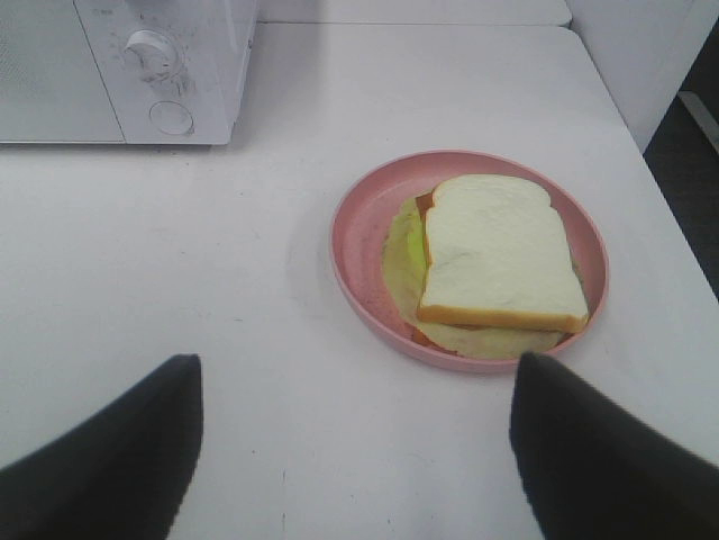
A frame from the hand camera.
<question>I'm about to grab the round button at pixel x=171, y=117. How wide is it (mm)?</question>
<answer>35 mm.</answer>
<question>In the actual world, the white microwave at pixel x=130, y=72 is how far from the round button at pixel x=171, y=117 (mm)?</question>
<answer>59 mm.</answer>
